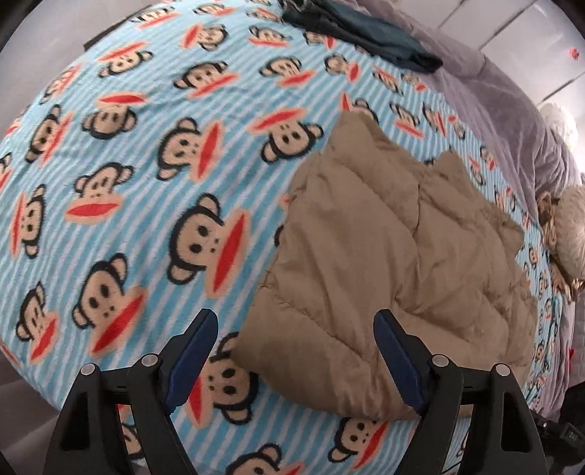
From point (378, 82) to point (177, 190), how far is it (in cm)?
36.3

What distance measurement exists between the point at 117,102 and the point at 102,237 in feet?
0.561

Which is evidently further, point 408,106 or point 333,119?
point 408,106

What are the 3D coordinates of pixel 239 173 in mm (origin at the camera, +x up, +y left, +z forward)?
(62, 50, 219)

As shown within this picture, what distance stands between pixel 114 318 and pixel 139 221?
0.287ft

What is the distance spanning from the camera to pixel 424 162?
30.7cm

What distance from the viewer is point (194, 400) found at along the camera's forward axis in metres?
0.146

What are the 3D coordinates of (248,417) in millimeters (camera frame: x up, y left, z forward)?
(-149, 37, 153)

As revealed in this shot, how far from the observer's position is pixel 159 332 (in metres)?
0.156

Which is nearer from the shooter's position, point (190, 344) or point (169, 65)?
point (190, 344)

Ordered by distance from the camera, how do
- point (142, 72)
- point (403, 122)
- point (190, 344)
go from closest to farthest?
1. point (190, 344)
2. point (142, 72)
3. point (403, 122)

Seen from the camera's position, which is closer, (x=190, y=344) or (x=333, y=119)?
(x=190, y=344)

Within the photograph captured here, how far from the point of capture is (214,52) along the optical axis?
24.9 cm

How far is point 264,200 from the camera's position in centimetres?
21.9

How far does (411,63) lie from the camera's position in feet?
1.340

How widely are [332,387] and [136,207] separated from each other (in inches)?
8.70

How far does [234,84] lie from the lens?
24.6 centimetres

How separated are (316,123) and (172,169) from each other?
0.170 m

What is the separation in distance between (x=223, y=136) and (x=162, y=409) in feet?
0.779

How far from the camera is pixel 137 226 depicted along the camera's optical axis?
0.177 meters

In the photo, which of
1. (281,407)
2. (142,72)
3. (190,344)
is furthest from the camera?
(142,72)

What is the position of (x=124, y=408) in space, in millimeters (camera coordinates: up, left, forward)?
(-142, 143, 122)

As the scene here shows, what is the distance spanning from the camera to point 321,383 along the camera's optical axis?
145 millimetres
